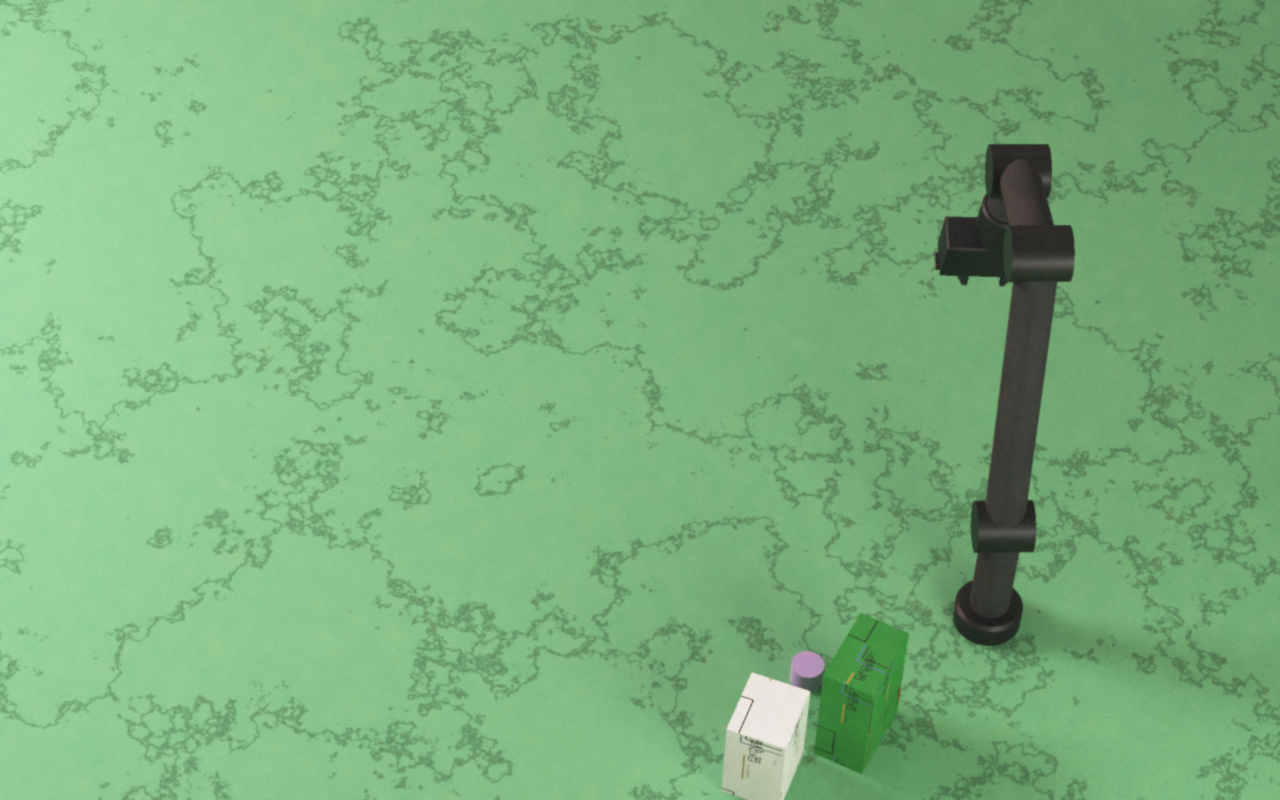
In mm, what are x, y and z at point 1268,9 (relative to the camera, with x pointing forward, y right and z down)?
(4407, 862, -536)

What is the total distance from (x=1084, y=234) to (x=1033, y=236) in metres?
0.83

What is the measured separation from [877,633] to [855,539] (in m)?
0.29

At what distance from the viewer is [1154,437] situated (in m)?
3.90

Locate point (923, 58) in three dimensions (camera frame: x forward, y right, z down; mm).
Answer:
(4325, 382, -460)

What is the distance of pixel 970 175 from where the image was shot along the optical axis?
4.18 metres

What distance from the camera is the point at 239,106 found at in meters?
4.23

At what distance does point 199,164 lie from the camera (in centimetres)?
415.8

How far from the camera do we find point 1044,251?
3296mm

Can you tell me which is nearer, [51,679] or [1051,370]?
[51,679]

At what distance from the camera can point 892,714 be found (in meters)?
3.60

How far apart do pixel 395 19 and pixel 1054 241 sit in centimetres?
133.9

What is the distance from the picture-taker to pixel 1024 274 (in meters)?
3.31

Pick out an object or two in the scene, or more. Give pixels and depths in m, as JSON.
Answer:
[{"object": "box", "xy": [765, 739], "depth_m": 3.449}]

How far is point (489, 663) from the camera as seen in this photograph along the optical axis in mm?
3652

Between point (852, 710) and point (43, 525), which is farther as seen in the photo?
point (43, 525)

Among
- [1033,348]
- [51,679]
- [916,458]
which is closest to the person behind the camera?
[1033,348]

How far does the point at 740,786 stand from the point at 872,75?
117.3cm
